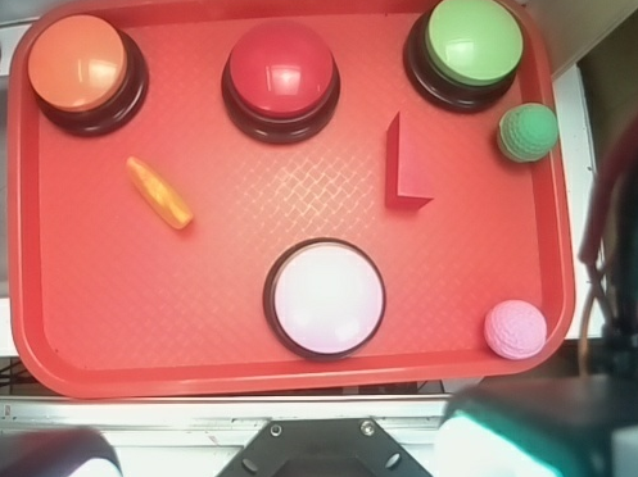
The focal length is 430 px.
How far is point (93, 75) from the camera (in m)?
0.29
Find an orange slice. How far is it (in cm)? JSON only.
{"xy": [159, 192], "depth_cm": 30.2}
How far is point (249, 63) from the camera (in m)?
0.29
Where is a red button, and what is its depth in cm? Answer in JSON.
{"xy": [280, 69], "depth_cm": 28.9}
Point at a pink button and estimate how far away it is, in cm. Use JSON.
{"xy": [327, 299], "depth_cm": 28.8}
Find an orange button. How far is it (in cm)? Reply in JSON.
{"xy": [84, 62], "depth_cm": 29.3}
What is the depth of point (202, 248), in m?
0.32
